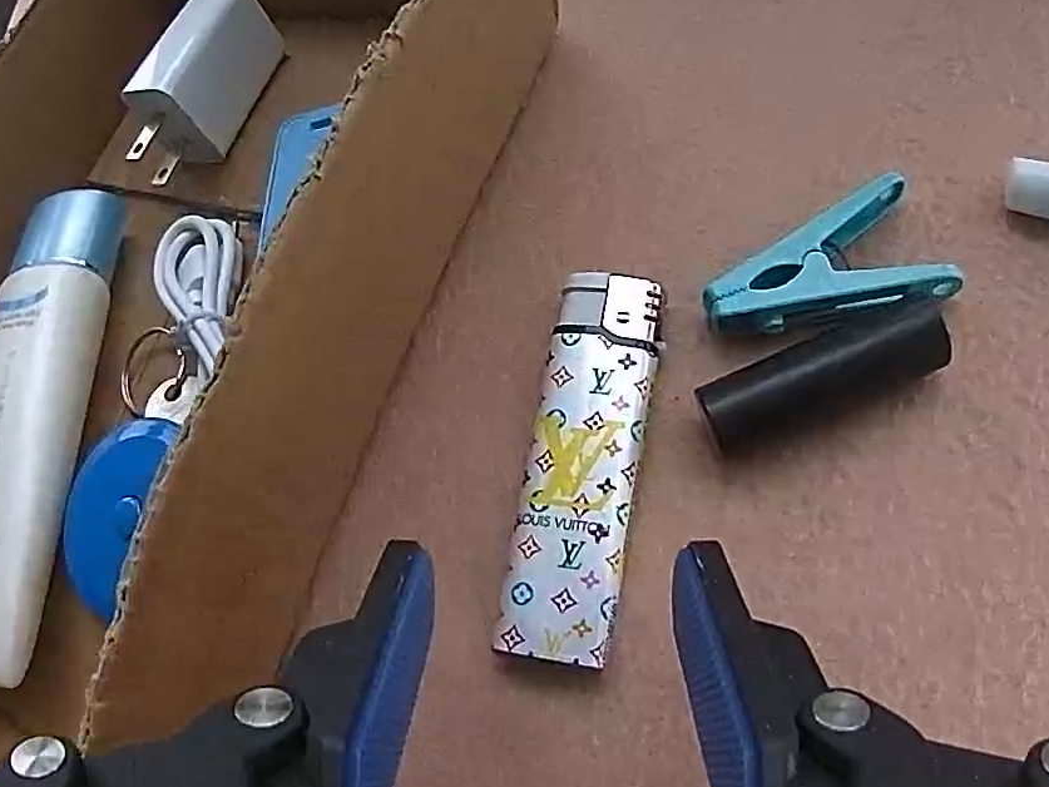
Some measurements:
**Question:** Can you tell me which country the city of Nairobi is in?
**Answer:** Nairobi is in Kenya.

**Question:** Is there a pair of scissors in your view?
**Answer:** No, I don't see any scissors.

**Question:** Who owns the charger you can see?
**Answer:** I can't tell from the photo

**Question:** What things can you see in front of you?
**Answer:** A lighter, clip, black cylinder, charger, tube, cable, blue round object and cardboard box

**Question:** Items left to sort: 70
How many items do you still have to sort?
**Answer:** I still have 70 items to sort.

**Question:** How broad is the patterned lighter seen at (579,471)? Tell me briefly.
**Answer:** Close to 22 mm.

